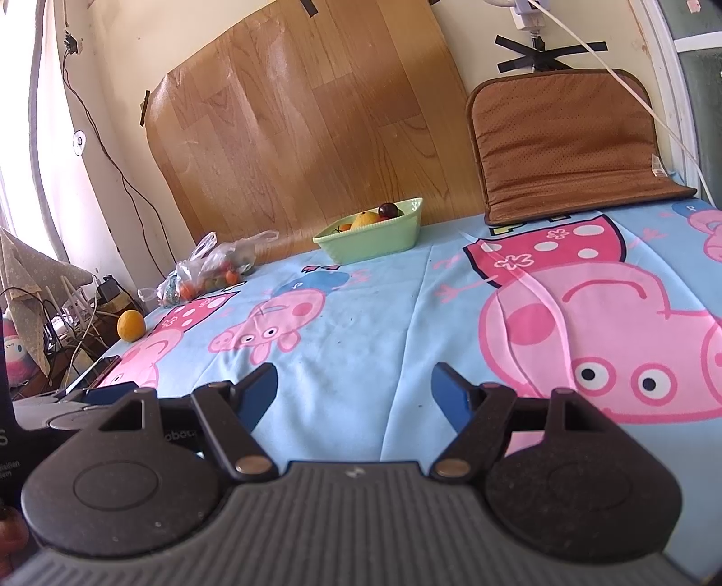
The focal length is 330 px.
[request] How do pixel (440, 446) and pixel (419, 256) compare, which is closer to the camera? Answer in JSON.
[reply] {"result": "pixel (440, 446)"}
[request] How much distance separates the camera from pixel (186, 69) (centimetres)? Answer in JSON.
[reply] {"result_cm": 58.1}
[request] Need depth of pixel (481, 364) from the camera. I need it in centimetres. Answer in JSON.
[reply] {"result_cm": 21.1}
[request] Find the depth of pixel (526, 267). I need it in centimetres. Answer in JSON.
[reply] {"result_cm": 29.7}
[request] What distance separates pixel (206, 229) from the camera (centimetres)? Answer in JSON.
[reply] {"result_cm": 80.0}
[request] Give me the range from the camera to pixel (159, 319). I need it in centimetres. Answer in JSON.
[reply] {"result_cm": 61.2}
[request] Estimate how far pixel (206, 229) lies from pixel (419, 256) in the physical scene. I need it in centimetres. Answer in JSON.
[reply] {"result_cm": 60.3}
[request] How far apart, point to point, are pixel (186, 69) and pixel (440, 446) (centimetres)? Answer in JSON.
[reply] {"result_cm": 83.7}
